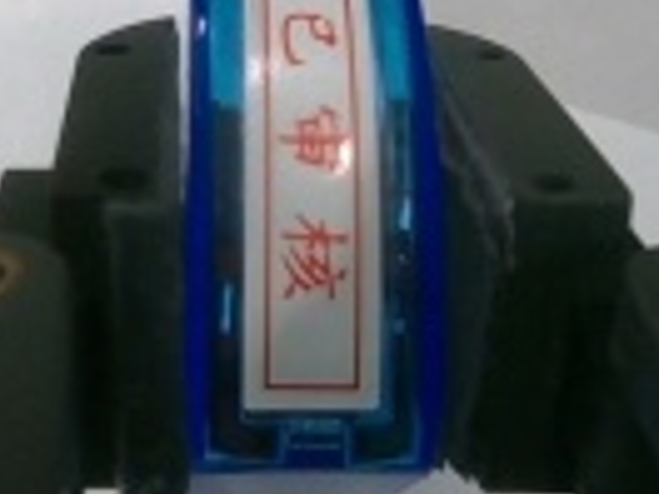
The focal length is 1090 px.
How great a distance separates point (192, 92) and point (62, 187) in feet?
0.061

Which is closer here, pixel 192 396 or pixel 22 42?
pixel 192 396

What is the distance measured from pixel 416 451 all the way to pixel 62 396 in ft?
0.134

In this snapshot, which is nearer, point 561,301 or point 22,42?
point 561,301

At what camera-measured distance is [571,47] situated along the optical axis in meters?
0.176

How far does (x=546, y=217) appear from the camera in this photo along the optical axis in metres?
0.085

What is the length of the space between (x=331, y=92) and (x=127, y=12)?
76mm

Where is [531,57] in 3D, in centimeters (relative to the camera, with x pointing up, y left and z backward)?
(3.0, -3.1, -17.4)

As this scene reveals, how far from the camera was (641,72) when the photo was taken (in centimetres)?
17.6

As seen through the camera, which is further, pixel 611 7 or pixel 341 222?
pixel 611 7

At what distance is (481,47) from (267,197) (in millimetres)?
32

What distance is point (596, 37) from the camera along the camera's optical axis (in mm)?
177

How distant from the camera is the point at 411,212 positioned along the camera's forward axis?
9.7 centimetres

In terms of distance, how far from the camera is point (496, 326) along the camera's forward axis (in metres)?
0.089

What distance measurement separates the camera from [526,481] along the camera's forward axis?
9.6 cm

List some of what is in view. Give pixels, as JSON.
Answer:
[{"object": "blue see-through stamp", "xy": [307, 207]}]

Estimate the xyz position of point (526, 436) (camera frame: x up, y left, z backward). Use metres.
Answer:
(-0.016, -0.016, -0.094)

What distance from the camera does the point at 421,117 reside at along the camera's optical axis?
0.099 meters
